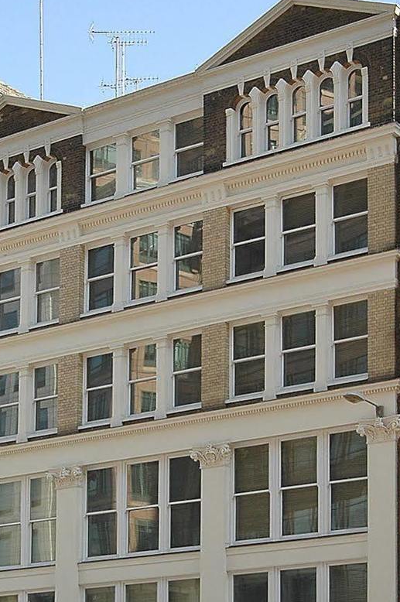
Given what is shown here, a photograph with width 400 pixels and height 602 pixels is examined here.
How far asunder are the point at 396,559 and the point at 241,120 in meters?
12.6

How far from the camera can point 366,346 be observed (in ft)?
130

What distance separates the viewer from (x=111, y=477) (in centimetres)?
4358

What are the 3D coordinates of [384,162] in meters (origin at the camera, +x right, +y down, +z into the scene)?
(4.45, -3.33, 39.92)

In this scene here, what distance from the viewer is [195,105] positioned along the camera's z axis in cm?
4399

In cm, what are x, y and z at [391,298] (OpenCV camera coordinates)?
(457, -5, 3904)

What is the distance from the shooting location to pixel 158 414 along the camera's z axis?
1678 inches

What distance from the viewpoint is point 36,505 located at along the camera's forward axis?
4510cm

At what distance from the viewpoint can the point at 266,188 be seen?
4198 centimetres

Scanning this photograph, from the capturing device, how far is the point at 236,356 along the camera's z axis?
4189 cm

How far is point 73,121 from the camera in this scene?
152 feet

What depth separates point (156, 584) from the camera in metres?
41.9

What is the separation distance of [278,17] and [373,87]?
3.64 meters

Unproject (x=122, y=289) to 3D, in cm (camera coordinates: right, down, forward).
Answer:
(-212, -31, 4452)

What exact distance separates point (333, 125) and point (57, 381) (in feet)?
34.9

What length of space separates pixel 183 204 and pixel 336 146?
201 inches

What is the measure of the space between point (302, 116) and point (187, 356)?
22.6 ft

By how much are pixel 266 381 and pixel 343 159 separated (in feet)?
19.0
